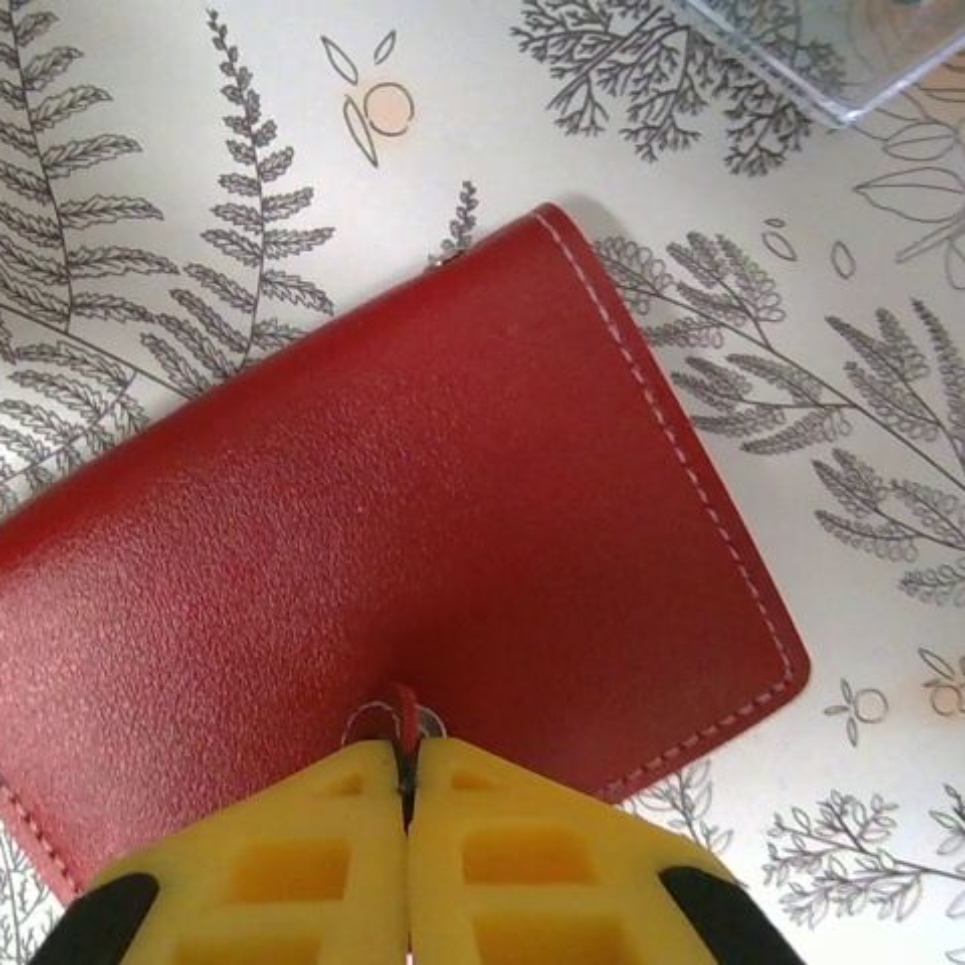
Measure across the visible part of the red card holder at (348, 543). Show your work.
Real size ≈ 11.2 cm
Opposite edges: (5, 819), (696, 440)
Size in pixels = √((696 − 5)² + (819 − 440)²) = 788 px
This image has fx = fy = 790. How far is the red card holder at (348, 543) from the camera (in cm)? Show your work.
Depth = focal length × real size / size in pixels = 790 × 11.2 / 788 = 11.2 cm
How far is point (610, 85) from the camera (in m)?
0.114
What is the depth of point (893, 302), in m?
0.119
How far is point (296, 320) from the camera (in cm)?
11.5
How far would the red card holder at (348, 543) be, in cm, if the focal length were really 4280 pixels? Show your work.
Depth = focal length × real size / size in pixels = 4280 × 11.2 / 788 = 60.8 cm
